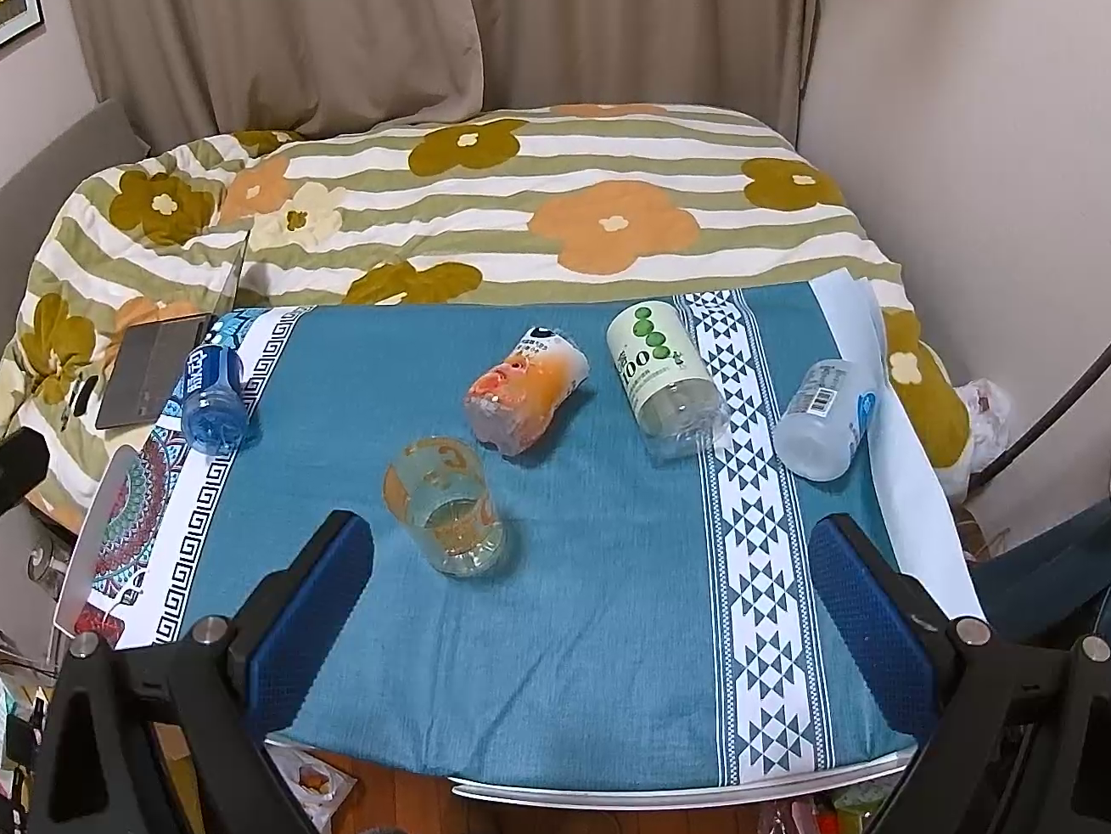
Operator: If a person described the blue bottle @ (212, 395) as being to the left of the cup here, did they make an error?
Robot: No
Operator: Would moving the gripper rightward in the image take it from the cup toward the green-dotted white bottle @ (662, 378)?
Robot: Yes
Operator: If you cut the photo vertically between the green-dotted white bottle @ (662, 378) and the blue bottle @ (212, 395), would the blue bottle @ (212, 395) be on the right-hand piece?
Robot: No
